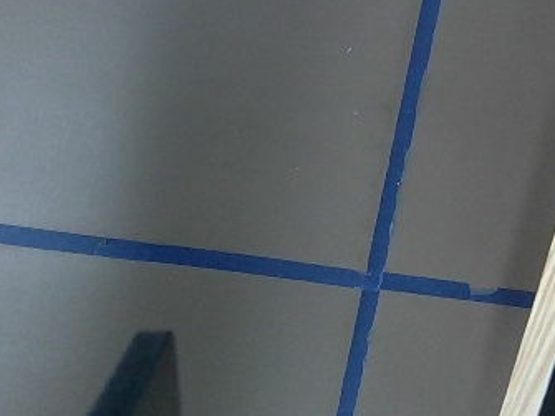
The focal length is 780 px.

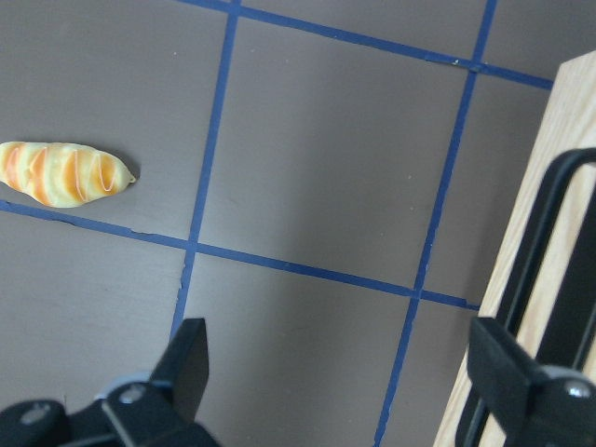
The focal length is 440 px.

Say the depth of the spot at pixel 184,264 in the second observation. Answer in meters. 0.453 m
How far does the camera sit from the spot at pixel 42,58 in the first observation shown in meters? 0.373 m
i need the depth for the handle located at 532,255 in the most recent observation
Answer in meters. 0.193 m
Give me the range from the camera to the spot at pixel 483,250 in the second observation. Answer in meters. 0.453 m
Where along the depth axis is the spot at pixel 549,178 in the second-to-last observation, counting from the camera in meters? 0.403 m
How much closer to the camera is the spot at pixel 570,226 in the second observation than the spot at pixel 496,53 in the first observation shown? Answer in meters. 0.105 m
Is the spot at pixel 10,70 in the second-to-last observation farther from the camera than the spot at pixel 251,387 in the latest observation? no
